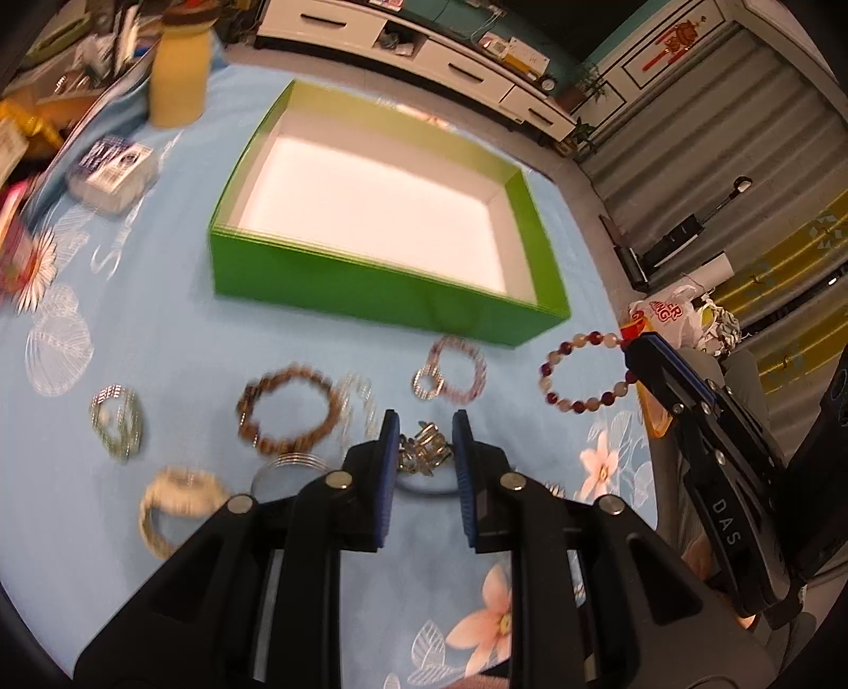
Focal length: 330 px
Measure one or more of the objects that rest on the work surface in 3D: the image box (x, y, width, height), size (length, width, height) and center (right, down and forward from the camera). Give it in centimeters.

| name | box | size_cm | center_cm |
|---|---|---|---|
| green box | [209, 81, 360, 265] | [28.3, 21.6, 7.3] | [-1.6, -12.0, 26.3] |

